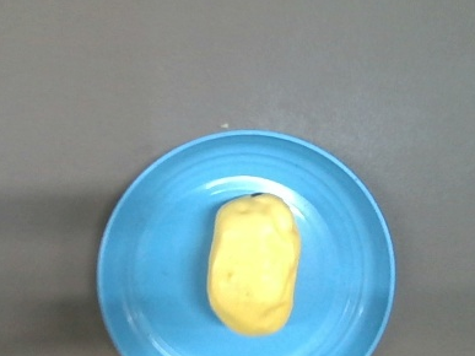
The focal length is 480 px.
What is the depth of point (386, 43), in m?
0.32
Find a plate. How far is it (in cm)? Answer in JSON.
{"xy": [149, 285], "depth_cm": 33.2}
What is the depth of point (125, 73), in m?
0.33
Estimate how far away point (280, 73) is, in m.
0.32
